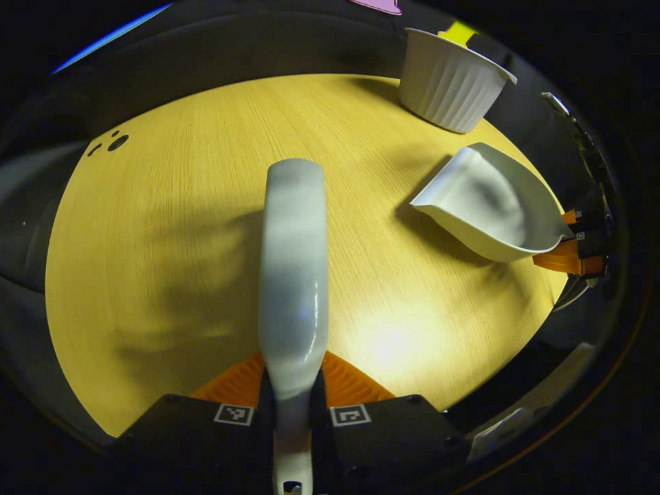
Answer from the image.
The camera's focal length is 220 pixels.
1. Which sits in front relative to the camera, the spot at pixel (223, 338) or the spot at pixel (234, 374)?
the spot at pixel (234, 374)
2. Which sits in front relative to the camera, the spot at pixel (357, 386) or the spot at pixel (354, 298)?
the spot at pixel (357, 386)
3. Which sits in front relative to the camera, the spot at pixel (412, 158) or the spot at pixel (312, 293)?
the spot at pixel (312, 293)
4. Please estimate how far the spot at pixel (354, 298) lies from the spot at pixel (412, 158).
23.0 cm
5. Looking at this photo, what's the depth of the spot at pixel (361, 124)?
29.0 cm
